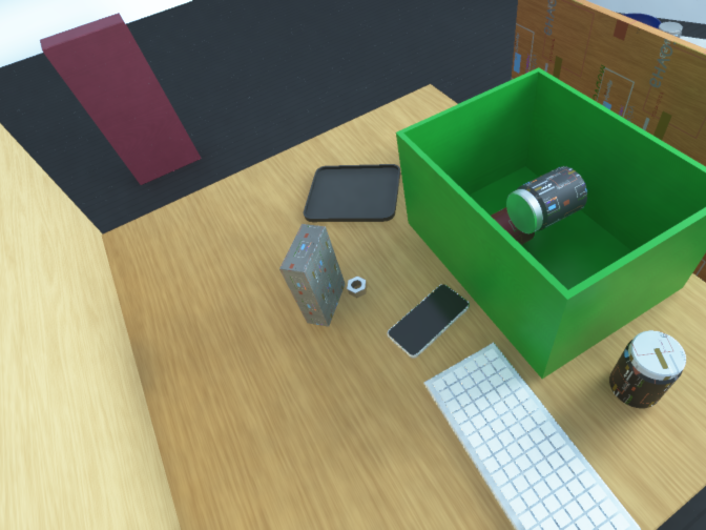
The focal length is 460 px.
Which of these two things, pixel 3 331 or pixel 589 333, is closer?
pixel 3 331

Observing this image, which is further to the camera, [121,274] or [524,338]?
[121,274]

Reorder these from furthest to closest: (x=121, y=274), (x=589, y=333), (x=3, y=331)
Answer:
(x=121, y=274) > (x=589, y=333) > (x=3, y=331)

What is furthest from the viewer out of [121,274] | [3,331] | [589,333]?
[121,274]

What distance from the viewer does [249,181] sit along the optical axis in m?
1.101

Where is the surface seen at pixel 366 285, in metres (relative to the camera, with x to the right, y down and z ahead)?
(0.025, 0.037, 0.841)

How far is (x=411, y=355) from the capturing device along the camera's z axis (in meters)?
0.739

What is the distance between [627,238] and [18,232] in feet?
3.141

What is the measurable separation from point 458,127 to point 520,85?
5.39 inches

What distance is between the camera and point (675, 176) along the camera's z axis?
631mm

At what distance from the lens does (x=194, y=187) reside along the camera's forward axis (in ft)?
8.653

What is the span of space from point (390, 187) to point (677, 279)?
1.854 ft

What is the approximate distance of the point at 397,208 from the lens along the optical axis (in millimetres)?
959

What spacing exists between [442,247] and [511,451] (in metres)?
0.352

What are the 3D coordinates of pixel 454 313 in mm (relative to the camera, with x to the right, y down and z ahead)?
(173, 83, 769)

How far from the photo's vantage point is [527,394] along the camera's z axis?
25.68 inches

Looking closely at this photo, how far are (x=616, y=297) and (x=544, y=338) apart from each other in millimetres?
109

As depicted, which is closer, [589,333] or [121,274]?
[589,333]

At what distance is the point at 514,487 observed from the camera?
0.586 m

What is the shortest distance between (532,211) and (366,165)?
486 millimetres

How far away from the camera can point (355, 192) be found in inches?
39.65

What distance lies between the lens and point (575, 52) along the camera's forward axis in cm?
110.3

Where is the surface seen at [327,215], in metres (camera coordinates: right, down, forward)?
(-0.052, -0.105, 0.981)
